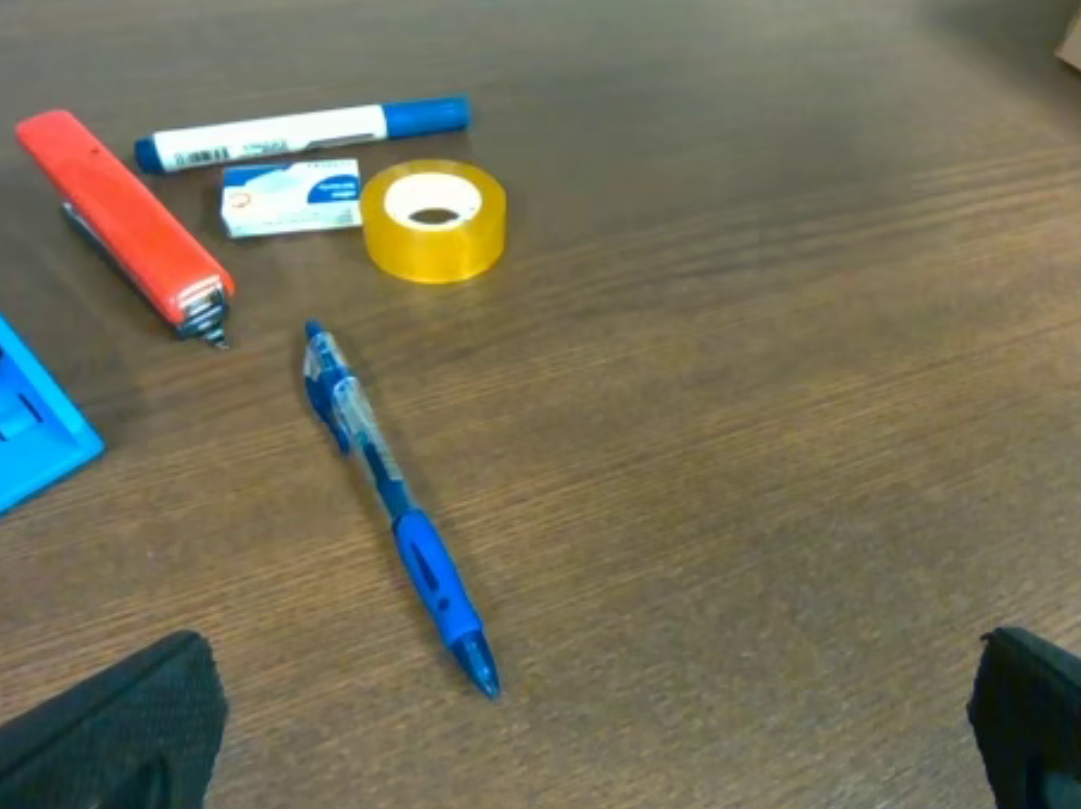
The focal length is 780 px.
How wide is the yellow tape roll, for grasping purposes? (in mm)
53 millimetres.
Seen from the camera, which is farther off, the blue pen seen at x=337, y=402 or the blue cap seen at x=440, y=115?
The blue cap.
how far away is the yellow tape roll from the camera in this shot
(in mm)
309 millimetres.
Not the pixel distance, the real one: how far is the blue pen seen at x=337, y=402 from the yellow tape roll seen at x=433, y=201? (in mm)
101 millimetres.
